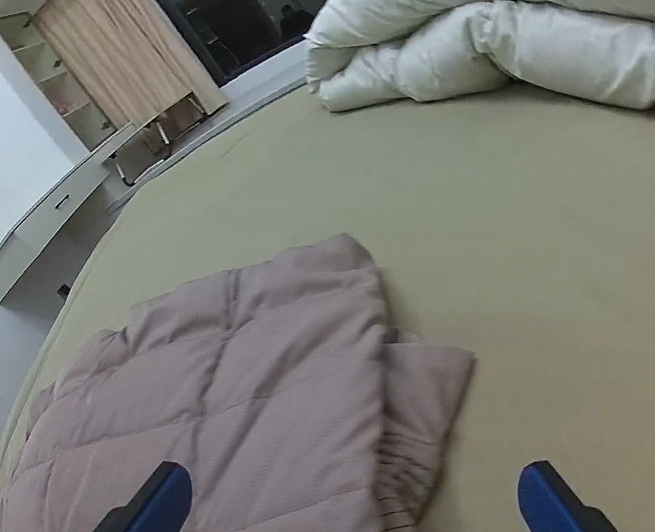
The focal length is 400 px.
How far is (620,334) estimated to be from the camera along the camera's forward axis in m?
0.17

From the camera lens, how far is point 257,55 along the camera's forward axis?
2.69 m

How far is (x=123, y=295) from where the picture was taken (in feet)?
2.12

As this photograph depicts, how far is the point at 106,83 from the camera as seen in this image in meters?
2.44

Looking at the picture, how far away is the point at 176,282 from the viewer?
1.782ft

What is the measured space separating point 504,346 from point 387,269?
0.14 metres

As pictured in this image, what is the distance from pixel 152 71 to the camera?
97.08 inches

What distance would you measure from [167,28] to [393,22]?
247.1cm

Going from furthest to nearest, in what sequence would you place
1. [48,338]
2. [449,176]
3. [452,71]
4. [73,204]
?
[73,204]
[48,338]
[452,71]
[449,176]

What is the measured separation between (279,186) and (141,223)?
0.54 metres

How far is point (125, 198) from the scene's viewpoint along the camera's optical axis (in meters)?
2.15

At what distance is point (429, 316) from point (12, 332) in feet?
7.06

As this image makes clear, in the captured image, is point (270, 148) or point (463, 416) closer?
point (463, 416)

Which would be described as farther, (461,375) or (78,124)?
(78,124)

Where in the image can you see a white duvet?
(580, 27)

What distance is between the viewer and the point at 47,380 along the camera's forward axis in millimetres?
601

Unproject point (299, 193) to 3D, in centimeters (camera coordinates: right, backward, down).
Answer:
(-4.0, -55.6, -10.3)

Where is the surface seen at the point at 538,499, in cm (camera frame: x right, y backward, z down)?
(5.6, -8.2, 5.9)
